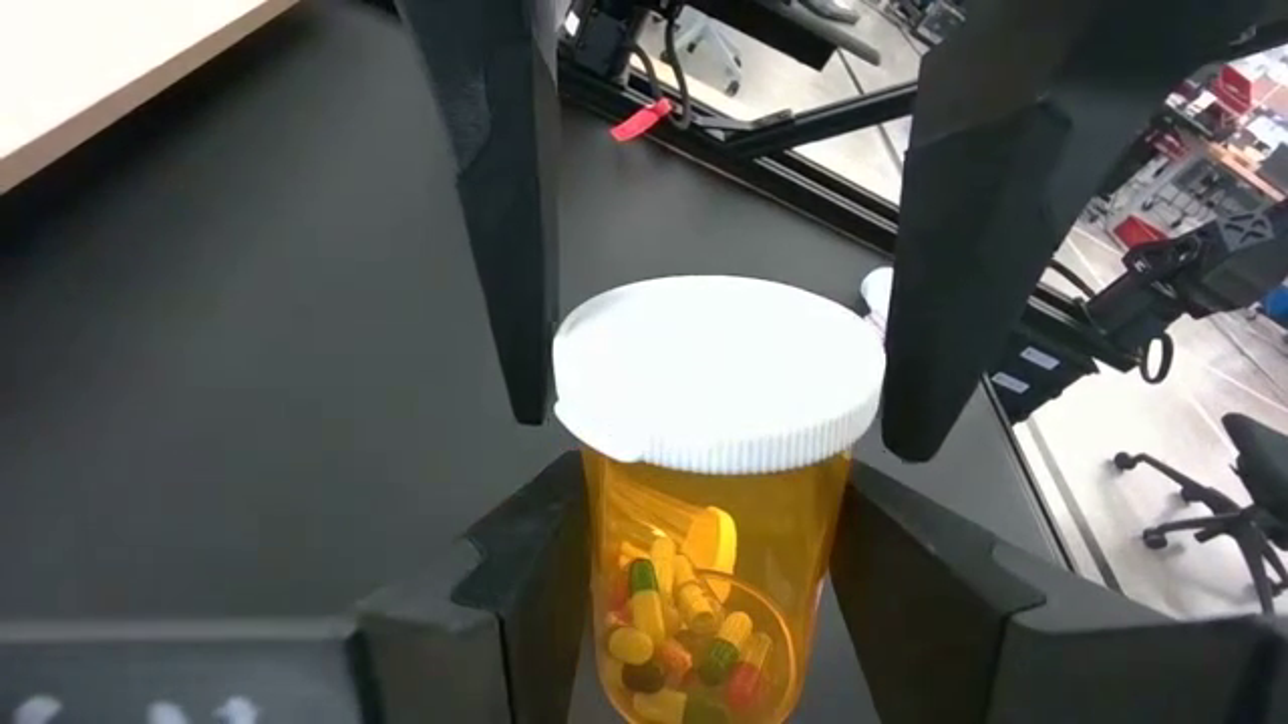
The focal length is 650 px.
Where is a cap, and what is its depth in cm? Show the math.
Pixel: (721, 369)
Opposite edges: (556, 375), (882, 375)
Size in the image = 882 - 556 = 326 px
Real size ≈ 4.2 cm
Depth = focal length × real size / size in the image = 650 × 4.2 / 326 = 8.4 cm
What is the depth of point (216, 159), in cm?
29.6
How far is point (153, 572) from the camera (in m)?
0.184
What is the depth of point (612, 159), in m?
0.473
